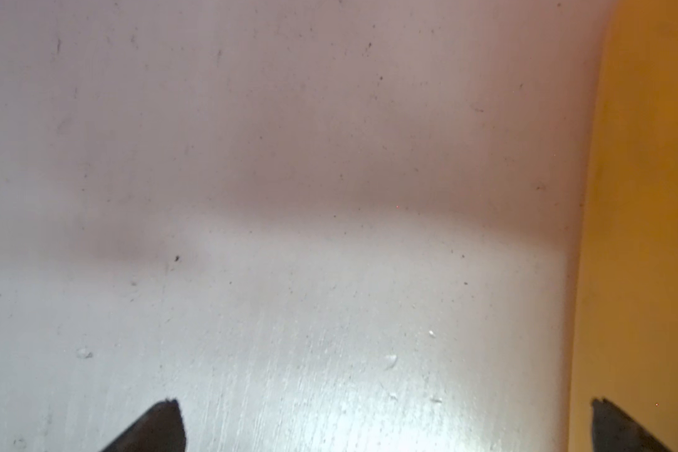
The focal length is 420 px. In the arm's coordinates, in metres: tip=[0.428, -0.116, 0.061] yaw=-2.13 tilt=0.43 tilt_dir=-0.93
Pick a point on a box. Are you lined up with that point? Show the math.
Box: pixel (642, 212)
Where the gripper would land: (357, 342)
Offset right in the picture ≈ 0.066 m
Offset up in the picture ≈ 0.044 m
Picture right, in the arm's axes = (cos(yaw), sin(yaw)) = (cos(-2.13), sin(-2.13)) = (-0.531, -0.848)
Picture up, in the arm's axes = (-sin(yaw), cos(yaw)) = (0.848, -0.531)
Move = offset right × picture right + offset up × picture up = 0.066 × (-0.531, -0.848) + 0.044 × (0.848, -0.531) = (0.002, -0.079) m
Goal = tip + move = (0.428, -0.116) + (0.002, -0.079) = (0.430, -0.195) m
Length of the move = √(0.002² + (-0.079)²) = 0.079 m
Lined up (within 0.02 m)? 0.079 ≥ 0.02, so no
